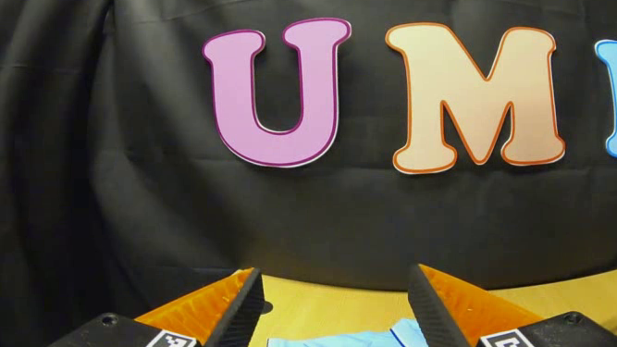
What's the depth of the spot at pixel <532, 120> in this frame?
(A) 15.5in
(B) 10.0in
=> (A) 15.5in
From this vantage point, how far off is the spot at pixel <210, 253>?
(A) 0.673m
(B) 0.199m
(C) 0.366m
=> (A) 0.673m
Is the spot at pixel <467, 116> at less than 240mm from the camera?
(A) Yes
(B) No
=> (B) No
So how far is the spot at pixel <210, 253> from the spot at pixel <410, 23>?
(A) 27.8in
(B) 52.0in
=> (A) 27.8in
